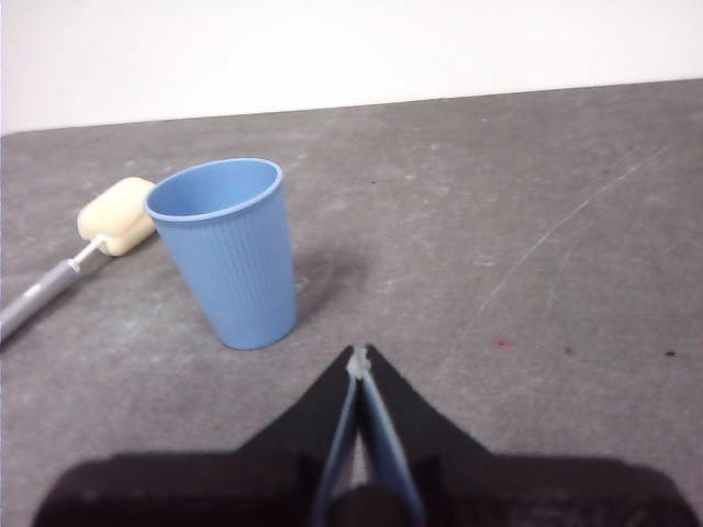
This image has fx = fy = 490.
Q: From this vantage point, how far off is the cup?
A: 29.0 cm.
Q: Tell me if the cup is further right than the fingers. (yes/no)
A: No.
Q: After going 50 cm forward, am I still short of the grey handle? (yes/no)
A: No.
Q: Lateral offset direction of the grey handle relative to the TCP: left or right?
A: Left.
